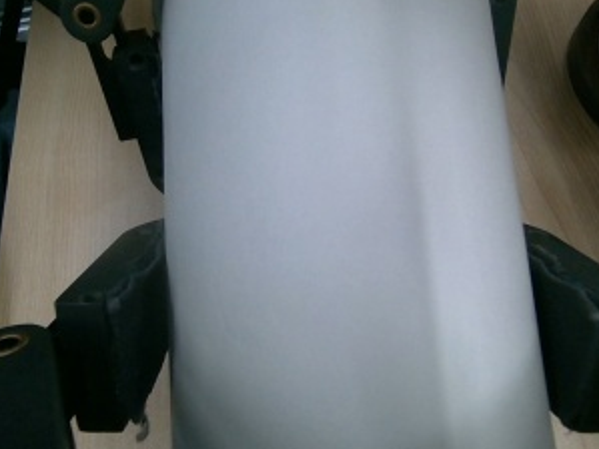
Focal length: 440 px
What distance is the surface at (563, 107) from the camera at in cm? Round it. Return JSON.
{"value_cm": 20}

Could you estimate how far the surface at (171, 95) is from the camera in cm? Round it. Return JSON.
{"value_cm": 8}

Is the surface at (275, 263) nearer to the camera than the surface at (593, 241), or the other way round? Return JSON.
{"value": "surface at (275, 263)"}

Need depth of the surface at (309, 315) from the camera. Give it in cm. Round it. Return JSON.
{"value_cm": 6}

